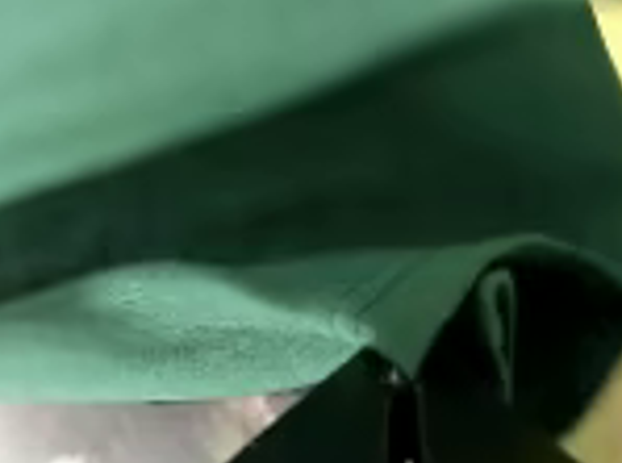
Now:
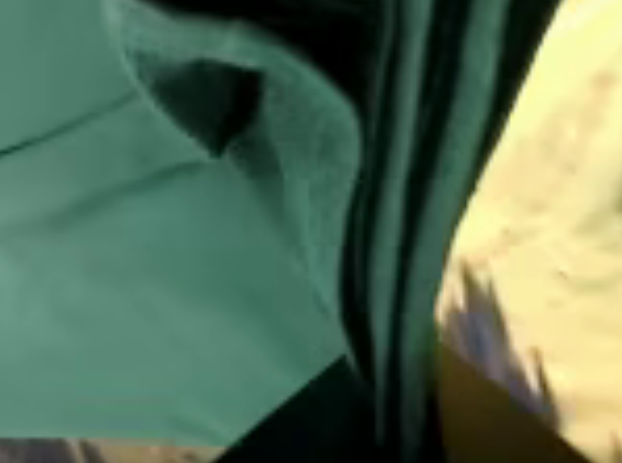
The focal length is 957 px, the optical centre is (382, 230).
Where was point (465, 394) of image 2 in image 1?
on the gripper
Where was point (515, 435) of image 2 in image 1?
on the gripper
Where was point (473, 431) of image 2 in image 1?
on the gripper
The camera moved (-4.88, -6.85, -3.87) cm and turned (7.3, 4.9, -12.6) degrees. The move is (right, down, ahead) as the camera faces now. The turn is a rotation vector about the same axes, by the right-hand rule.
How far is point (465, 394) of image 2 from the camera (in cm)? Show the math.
In image 1: it moves with the camera, so can't triangulate
Depth ≈ 13.8 cm
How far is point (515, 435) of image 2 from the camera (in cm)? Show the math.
In image 1: it moves with the camera, so can't triangulate
Depth ≈ 12.3 cm
